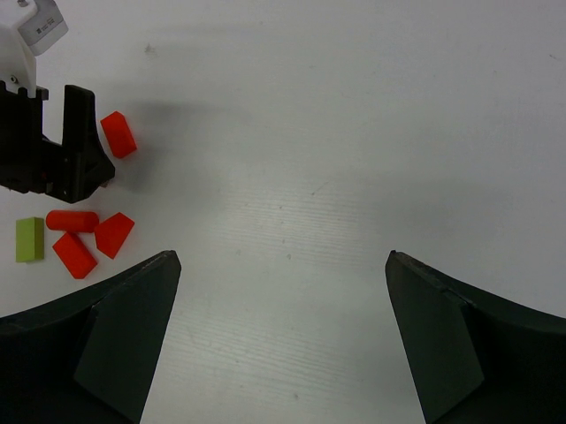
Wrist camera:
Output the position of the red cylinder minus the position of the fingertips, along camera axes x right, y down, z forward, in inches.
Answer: (-8.9, -0.4, 9.0)
